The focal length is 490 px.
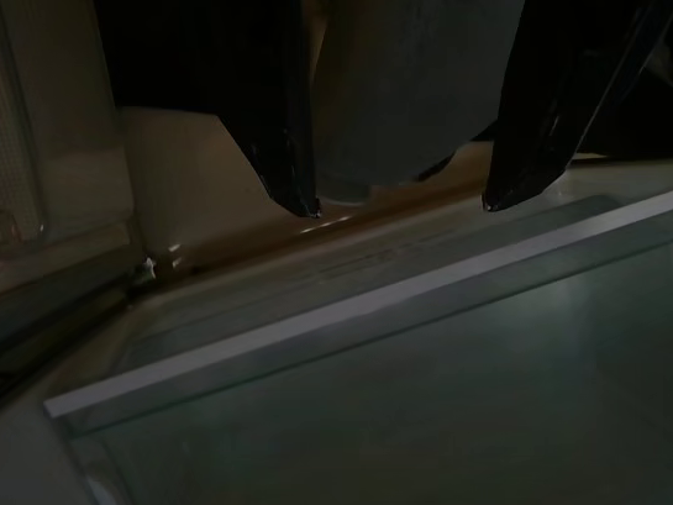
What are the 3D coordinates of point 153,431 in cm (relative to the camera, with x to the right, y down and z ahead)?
(-11.2, 11.0, 30.2)

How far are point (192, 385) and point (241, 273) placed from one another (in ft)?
0.734

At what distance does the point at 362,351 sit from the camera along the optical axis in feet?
1.002

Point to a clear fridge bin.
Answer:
(397, 377)

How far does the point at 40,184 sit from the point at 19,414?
12.8cm

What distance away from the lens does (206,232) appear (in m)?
0.568

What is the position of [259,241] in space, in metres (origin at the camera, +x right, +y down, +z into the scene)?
(-0.088, -0.012, 0.574)

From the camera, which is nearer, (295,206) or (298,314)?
(295,206)

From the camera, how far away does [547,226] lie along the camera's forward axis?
304 millimetres

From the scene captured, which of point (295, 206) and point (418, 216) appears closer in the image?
point (295, 206)

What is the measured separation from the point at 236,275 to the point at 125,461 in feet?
0.759

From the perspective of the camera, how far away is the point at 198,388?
0.971 ft

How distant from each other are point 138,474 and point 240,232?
0.309m

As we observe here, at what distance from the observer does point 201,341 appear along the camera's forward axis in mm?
304

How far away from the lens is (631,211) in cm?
29.4

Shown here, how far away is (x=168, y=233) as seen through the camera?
0.563 metres

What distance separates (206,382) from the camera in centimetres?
29.5

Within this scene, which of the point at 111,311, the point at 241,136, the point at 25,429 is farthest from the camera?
the point at 111,311
